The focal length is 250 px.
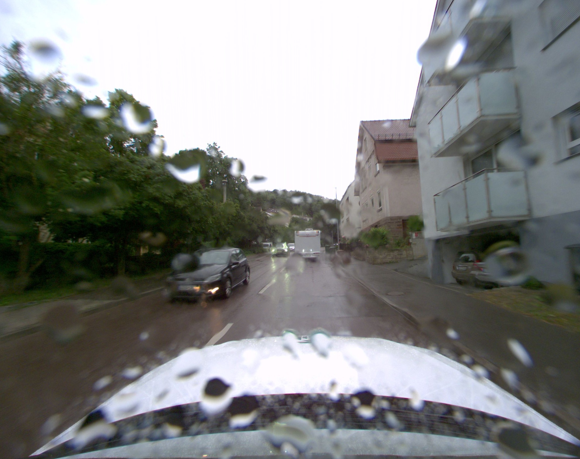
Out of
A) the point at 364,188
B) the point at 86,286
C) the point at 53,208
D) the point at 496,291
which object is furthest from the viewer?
the point at 364,188

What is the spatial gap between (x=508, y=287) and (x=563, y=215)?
2.02 metres

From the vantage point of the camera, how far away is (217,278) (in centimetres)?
740

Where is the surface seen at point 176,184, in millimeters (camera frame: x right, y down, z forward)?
(-4621, -1807, 10652)

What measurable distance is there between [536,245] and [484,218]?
1.36m

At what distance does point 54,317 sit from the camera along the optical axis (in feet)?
18.0

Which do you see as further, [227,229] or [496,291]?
[227,229]

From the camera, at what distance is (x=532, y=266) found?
625 centimetres

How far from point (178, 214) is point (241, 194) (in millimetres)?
29627

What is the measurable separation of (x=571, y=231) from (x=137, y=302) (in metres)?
10.9

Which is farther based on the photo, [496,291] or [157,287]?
[157,287]

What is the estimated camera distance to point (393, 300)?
239 inches

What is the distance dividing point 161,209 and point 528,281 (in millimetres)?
11765

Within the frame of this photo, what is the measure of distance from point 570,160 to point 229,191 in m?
38.0

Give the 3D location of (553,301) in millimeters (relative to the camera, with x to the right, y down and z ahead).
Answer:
(5272, 1410, 4663)

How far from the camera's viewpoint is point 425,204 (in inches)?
475

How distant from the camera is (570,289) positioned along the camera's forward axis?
178 inches

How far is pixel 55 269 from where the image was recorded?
1165 cm

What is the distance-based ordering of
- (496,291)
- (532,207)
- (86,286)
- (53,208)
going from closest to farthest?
(496,291) → (532,207) → (53,208) → (86,286)

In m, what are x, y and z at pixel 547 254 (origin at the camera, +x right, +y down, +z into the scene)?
(6.35, 0.59, 5.79)

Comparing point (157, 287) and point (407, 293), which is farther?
point (157, 287)

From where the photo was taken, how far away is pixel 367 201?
23900 mm

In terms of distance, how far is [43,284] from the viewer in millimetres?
10149
